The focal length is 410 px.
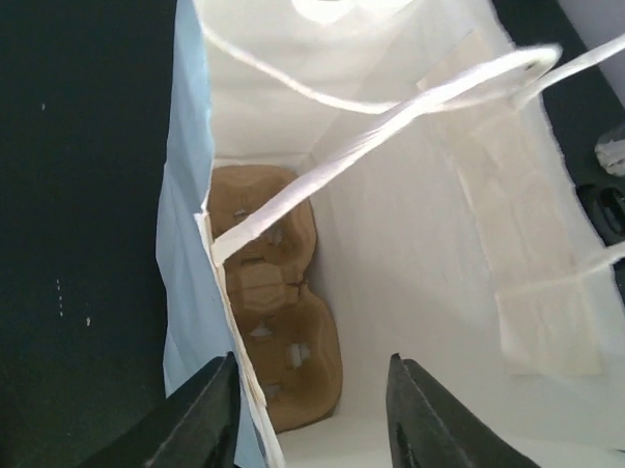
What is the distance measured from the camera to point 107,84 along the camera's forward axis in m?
0.40

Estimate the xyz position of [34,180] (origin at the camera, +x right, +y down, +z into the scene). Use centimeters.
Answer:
(-23.7, -4.6, 34.5)

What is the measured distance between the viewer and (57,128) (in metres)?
0.37

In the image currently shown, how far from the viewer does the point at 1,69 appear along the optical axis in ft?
1.22

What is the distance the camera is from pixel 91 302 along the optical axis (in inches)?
12.78

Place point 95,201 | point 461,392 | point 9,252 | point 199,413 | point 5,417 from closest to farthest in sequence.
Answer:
point 199,413 < point 461,392 < point 5,417 < point 9,252 < point 95,201

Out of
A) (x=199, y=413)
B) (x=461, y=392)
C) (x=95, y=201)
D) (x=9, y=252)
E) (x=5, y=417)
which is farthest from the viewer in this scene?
(x=95, y=201)

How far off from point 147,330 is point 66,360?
0.06m

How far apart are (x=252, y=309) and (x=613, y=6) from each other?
82.6cm

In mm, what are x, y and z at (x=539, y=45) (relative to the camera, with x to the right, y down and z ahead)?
(376, -313, 672)

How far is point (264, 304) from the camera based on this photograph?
0.32 meters

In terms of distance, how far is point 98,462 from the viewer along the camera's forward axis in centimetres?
5.2

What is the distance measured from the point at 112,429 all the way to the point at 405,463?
0.29 metres

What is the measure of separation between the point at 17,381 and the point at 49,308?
0.06 m

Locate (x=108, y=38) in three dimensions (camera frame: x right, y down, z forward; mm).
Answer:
(-211, -202, 419)

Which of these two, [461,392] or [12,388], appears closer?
[461,392]

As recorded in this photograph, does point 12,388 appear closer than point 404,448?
No

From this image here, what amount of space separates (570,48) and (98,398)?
0.85m

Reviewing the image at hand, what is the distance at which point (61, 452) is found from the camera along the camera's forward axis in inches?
11.19

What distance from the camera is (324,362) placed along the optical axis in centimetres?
31.6

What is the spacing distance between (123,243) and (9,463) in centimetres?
17.2

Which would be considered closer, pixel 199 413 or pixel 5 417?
pixel 199 413

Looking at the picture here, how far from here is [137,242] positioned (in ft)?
1.16
